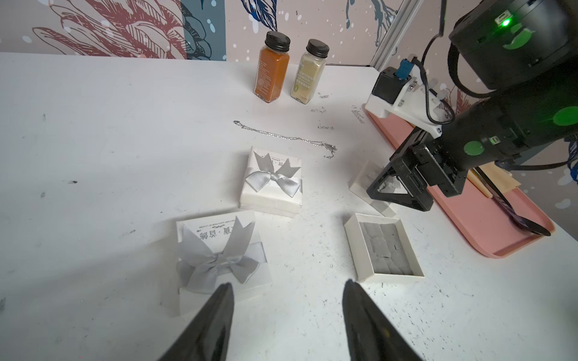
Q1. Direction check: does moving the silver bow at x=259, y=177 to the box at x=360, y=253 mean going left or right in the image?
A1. right

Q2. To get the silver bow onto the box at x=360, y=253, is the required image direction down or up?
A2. down

